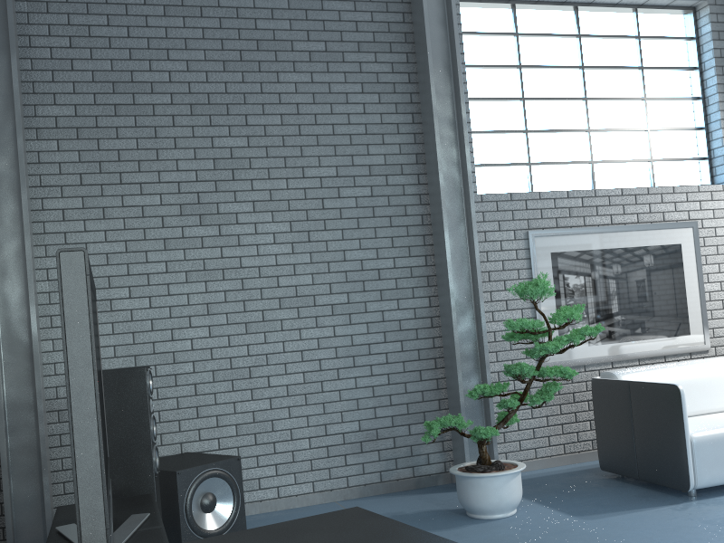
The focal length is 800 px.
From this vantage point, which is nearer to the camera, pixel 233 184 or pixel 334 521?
pixel 334 521

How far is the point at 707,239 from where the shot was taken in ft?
20.8

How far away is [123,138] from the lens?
506 cm

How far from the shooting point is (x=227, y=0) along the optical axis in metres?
5.34

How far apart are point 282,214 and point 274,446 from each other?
4.99ft

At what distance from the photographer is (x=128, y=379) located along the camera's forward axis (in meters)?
3.84

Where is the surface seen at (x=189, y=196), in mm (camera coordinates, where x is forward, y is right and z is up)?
(5158, -1107, 478)

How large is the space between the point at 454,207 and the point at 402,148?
0.57 m

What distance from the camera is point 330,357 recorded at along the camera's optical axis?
5.35 metres

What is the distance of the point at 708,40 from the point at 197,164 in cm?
426

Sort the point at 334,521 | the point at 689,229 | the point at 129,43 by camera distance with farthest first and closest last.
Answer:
the point at 689,229
the point at 129,43
the point at 334,521

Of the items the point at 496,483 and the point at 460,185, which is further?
the point at 460,185

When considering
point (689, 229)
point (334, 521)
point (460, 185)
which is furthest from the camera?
point (689, 229)

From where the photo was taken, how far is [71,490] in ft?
15.7

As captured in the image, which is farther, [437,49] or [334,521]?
[437,49]

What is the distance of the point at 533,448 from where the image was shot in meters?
5.74

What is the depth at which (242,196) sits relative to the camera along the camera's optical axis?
17.3 ft

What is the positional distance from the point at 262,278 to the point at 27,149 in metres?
1.63

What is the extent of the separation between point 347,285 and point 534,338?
55.9 inches

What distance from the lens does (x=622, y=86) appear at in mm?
6463

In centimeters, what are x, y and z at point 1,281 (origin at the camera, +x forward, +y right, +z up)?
(458, -207, -5)

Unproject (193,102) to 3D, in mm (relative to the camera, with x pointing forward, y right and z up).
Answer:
(5214, -1092, 1090)

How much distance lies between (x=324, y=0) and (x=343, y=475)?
322 centimetres
